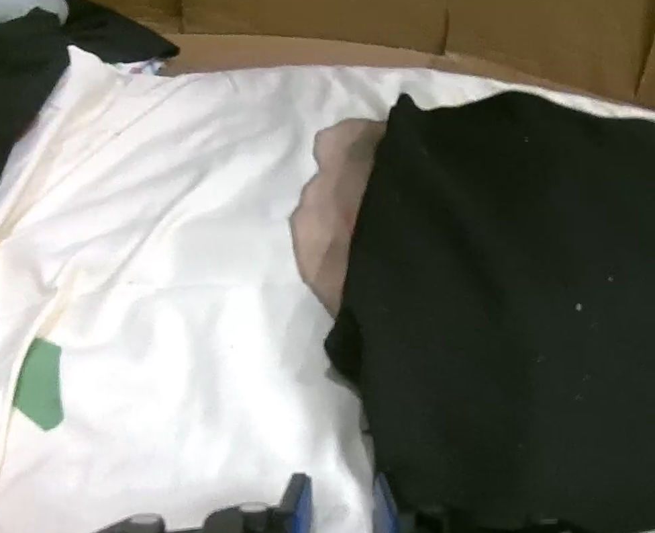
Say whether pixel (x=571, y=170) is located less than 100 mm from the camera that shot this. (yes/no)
no

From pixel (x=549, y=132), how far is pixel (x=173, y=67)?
383 mm

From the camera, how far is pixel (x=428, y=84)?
401 mm

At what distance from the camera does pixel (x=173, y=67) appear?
481 mm

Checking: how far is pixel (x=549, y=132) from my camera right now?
280 mm

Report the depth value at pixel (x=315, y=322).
236 mm

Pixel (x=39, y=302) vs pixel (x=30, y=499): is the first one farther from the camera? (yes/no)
yes

